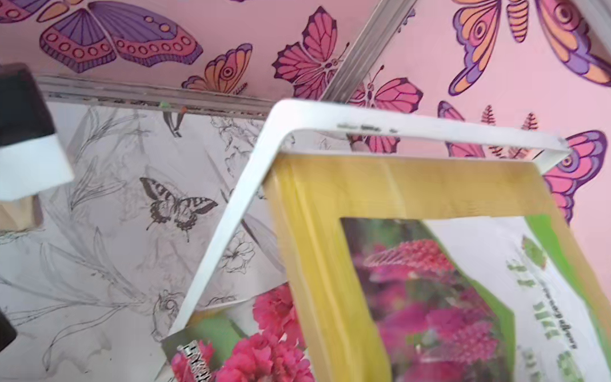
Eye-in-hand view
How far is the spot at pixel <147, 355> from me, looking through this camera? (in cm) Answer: 39.9 cm.
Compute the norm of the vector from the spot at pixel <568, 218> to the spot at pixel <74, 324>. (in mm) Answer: 523 mm.
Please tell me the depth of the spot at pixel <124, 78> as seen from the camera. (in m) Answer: 0.606 m.
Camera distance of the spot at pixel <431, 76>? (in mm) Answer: 566 mm.
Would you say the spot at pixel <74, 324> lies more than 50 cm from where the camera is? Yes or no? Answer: No.
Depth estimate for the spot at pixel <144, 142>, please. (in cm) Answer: 52.2 cm.
